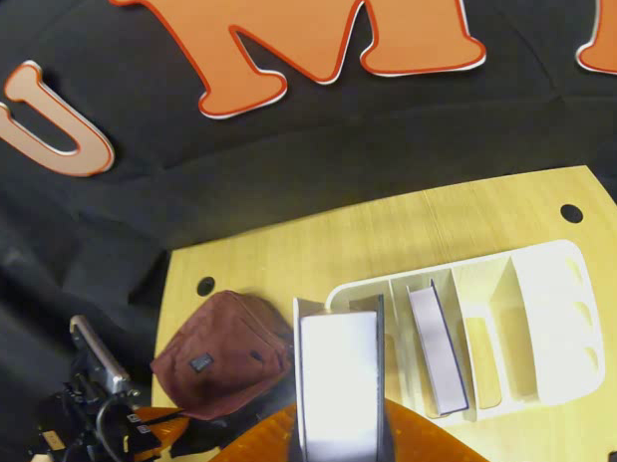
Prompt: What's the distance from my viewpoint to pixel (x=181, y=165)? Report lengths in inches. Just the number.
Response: 19.4

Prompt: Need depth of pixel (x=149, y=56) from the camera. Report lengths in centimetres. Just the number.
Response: 29.0

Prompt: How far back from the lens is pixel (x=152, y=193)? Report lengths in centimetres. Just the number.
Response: 55.9

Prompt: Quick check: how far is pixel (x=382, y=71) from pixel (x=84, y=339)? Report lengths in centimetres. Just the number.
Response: 43.9

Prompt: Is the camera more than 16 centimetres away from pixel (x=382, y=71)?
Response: Yep.

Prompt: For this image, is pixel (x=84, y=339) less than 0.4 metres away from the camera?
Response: Yep.

